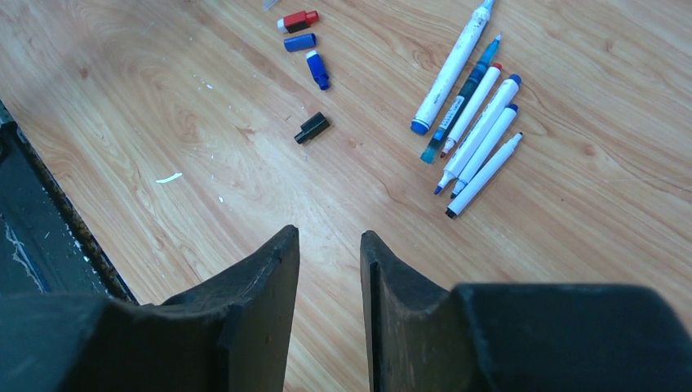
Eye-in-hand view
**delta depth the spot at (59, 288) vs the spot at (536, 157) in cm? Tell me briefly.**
By about 12.0 cm.

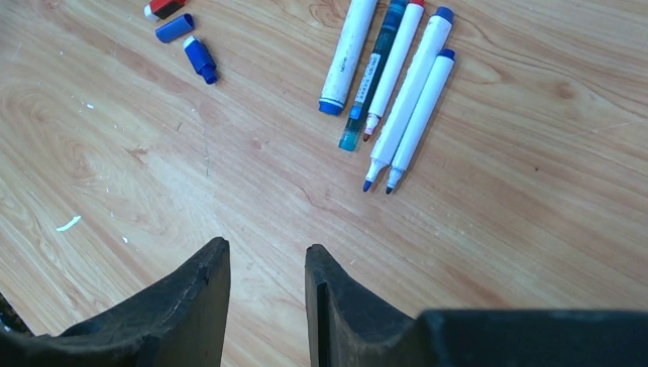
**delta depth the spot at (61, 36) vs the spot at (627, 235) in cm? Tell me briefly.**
By about 16.8 cm.

